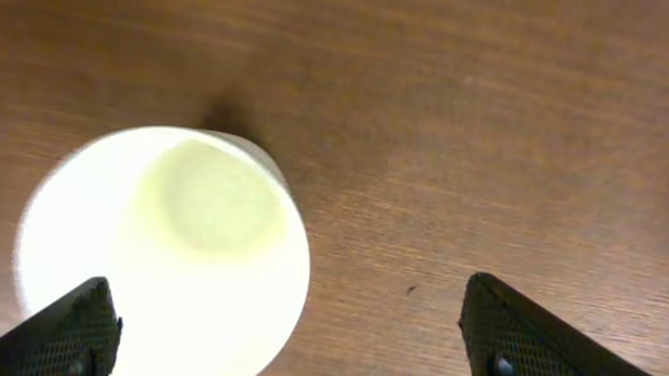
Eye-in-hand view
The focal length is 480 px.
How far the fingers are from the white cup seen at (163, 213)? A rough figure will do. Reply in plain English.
Straight-line range from the fingertips to the white cup seen at (163, 213): 122 millimetres.
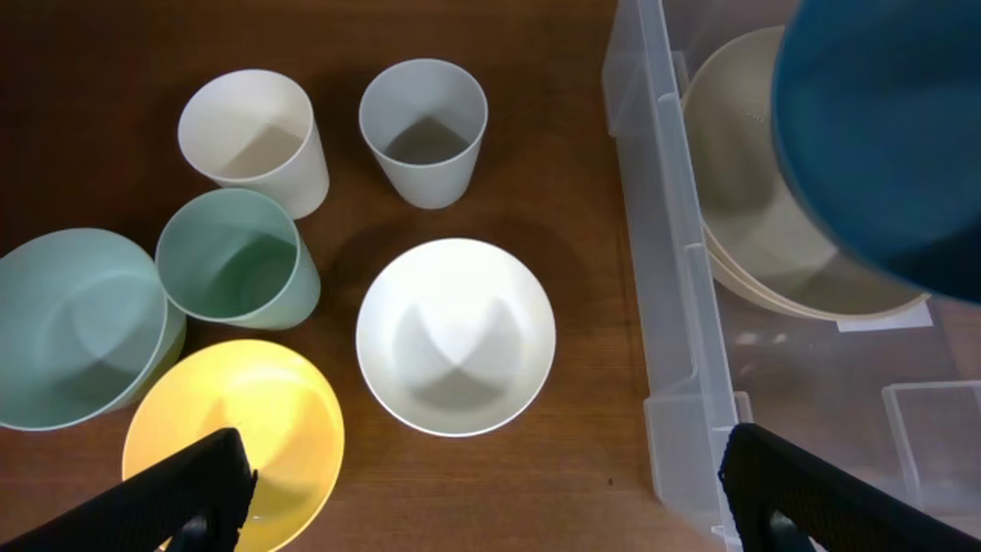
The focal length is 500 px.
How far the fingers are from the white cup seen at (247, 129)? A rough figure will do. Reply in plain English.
Straight-line range from the fingertips to the white cup seen at (247, 129): 321 millimetres.
